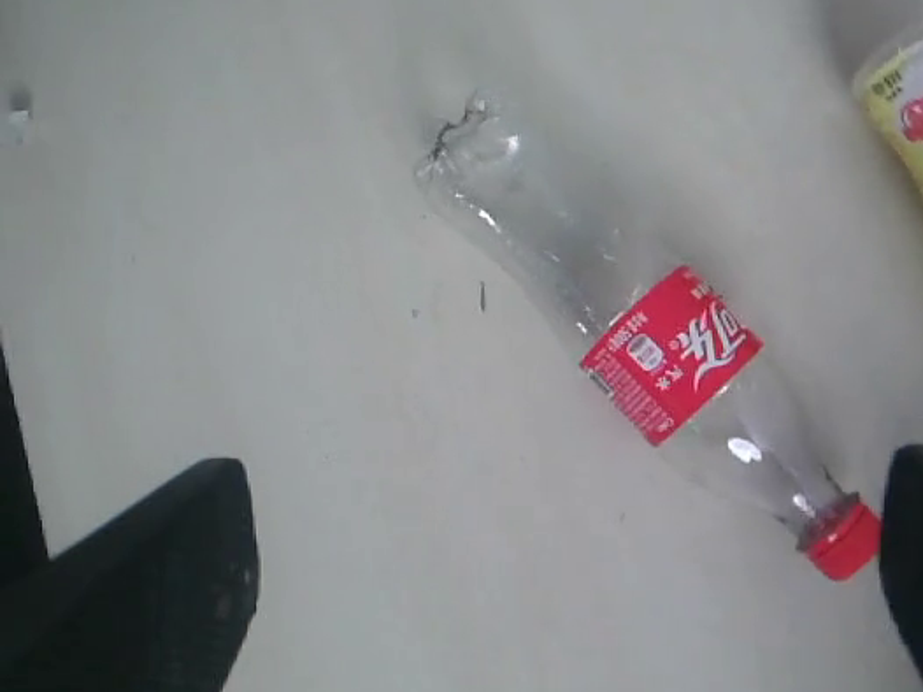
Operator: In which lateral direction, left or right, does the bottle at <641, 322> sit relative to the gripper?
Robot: right
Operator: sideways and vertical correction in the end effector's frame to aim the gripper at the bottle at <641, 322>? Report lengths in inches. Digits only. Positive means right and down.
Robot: 1.3, 2.4
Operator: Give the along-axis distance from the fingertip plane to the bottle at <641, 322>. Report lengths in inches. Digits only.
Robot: 8.1
